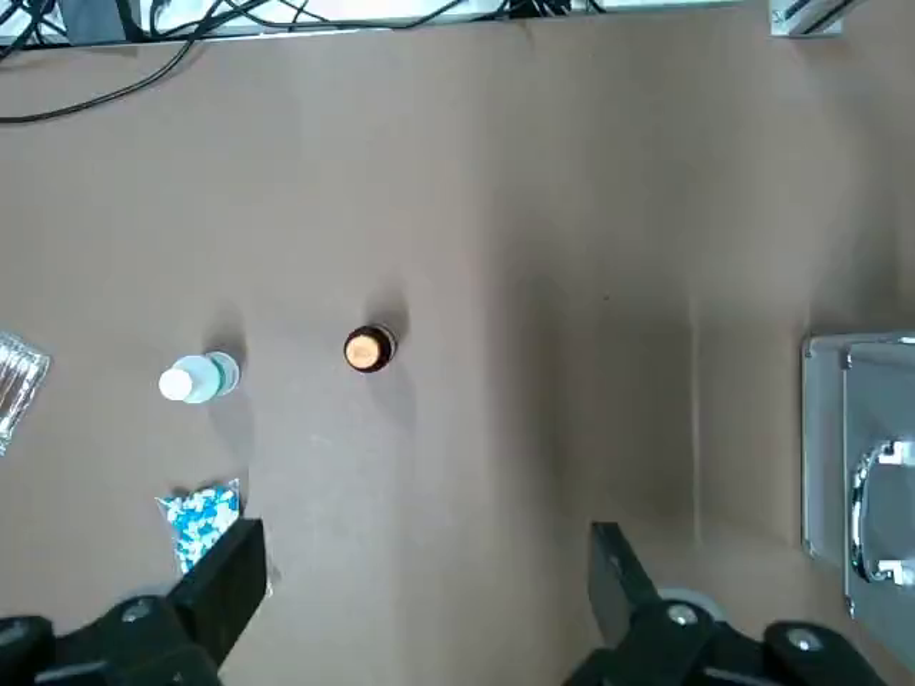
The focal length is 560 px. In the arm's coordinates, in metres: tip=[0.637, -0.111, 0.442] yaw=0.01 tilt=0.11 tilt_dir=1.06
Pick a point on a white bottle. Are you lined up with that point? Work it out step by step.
White bottle: at (195, 379)
Where the gripper would land: (437, 384)
Gap right in the image ≈ -0.221 m
Gap up in the image ≈ 0.014 m
Image right, in the arm's axes = (cos(yaw), sin(yaw)) = (cos(0.01), sin(0.01)) = (1.000, 0.010)
Image up, in the arm's axes = (-sin(yaw), cos(yaw)) = (-0.010, 1.000)
Move = gap right × image right + gap up × image up = -0.221 × (1.000, 0.010) + 0.014 × (-0.010, 1.000) = (-0.221, 0.012) m
New position = tip + move = (0.637, -0.111) + (-0.221, 0.012) = (0.416, -0.099) m
Distance to move = √((-0.221)² + 0.012²) = 0.221 m
Lined up (within 0.02 m)? 0.221 ≥ 0.02, so no
